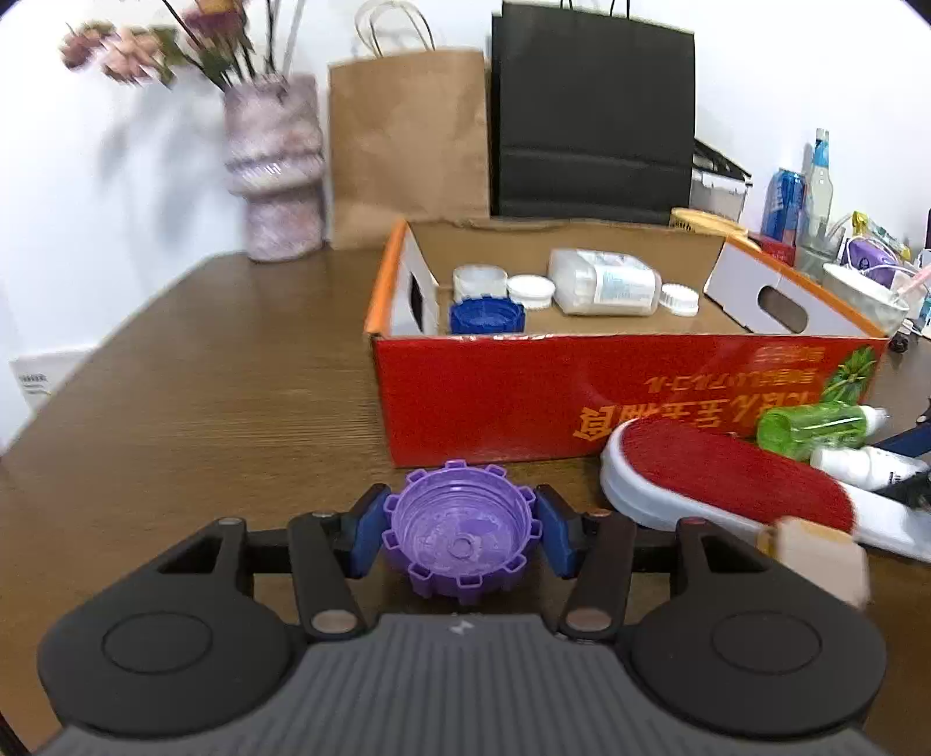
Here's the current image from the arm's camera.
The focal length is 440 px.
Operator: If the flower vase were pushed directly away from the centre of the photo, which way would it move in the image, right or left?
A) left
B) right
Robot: A
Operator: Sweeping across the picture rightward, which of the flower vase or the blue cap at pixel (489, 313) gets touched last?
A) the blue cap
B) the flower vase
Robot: A
